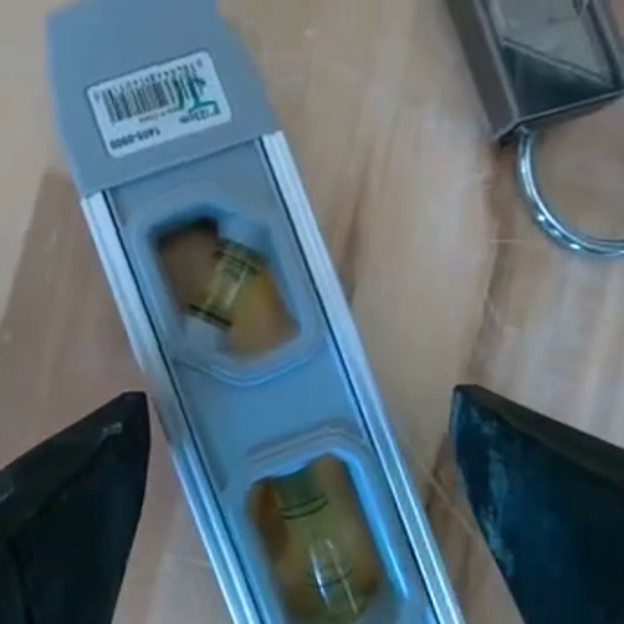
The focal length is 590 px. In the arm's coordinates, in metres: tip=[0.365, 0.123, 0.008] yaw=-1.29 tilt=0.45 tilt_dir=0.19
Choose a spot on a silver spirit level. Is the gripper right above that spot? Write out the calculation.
Silver spirit level: pixel (334, 583)
Going straight down, the gripper lands at: (297, 424)
Error right in the image ≈ 0.006 m
Error up in the image ≈ -0.027 m
Image right, in the arm's axes = (cos(yaw), sin(yaw)) = (cos(-1.29), sin(-1.29)) = (0.277, -0.961)
Image up, in the arm's axes = (-sin(yaw), cos(yaw)) = (0.961, 0.277)
Move = error right · image right + error up · image up = 0.006 · (0.277, -0.961) + (-0.027) · (0.961, 0.277) = (-0.024, -0.013) m
Goal = tip + move = (0.365, 0.123) + (-0.024, -0.013) = (0.341, 0.110) m
Length of the move = √((-0.024)² + (-0.013)²) = 0.027 m
Lined up (within 0.02 m)? 0.027 ≥ 0.02, so no
